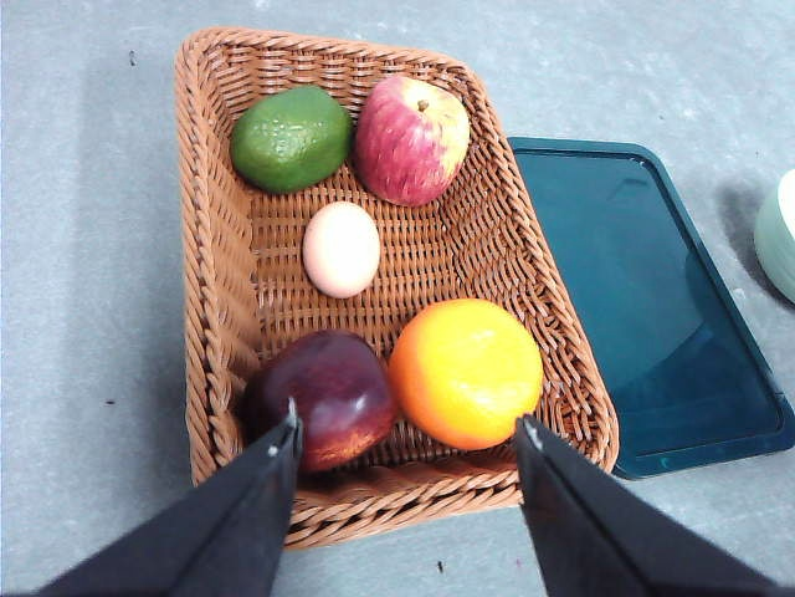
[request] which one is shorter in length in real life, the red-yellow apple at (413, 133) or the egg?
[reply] egg
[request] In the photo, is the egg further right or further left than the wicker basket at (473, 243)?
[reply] left
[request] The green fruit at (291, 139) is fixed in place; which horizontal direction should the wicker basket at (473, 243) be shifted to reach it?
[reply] left
